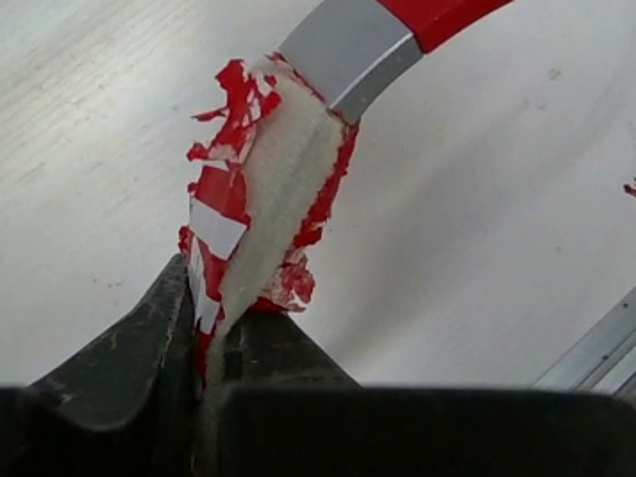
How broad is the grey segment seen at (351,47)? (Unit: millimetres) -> Around 14mm.
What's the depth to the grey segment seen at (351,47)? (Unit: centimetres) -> Around 9.4cm.
